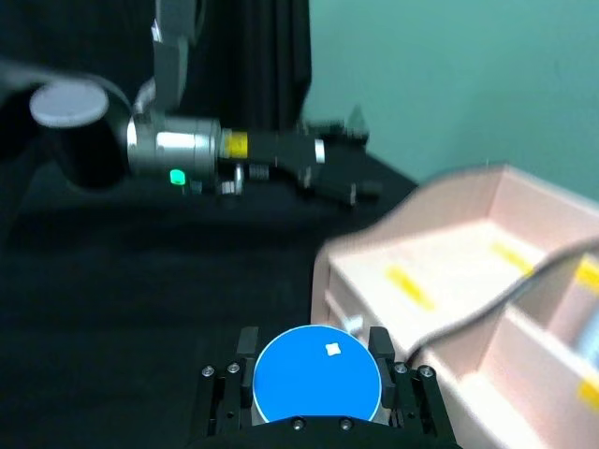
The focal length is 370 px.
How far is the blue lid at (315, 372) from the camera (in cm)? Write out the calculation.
Physical size: about 4.6 cm
Edges: (255, 374), (379, 371)
Apparent size = sqrt((379 - 255)^2 + (374 - 371)^2) = 124 px
Depth = focal length * physical size / apparent size = 370 * 4.6 / 124 = 13.7 cm
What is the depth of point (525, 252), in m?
0.31
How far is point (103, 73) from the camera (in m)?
0.76
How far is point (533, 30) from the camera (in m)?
0.42
